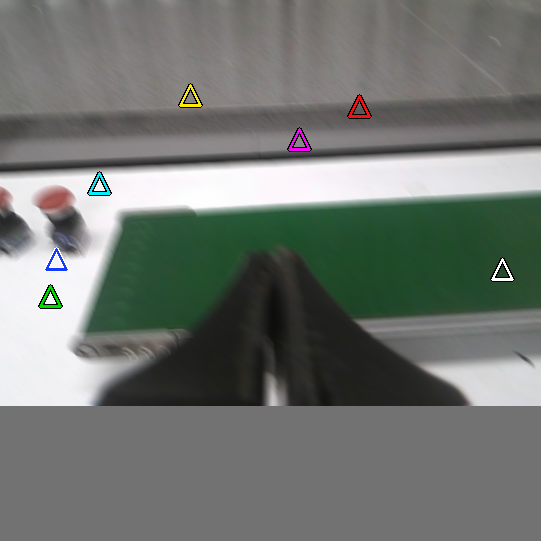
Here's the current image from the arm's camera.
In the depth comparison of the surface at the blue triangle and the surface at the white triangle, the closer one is the surface at the white triangle.
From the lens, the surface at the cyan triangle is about 622 millimeters away.
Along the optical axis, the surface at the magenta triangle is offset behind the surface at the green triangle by 186 millimeters.
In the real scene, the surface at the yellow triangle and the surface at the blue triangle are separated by 298 millimeters, point to point.
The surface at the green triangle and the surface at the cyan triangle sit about 207 millimeters from each other.
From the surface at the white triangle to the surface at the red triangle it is 304 millimeters.
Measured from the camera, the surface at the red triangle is 604 millimeters away.
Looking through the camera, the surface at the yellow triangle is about 640 millimeters away.
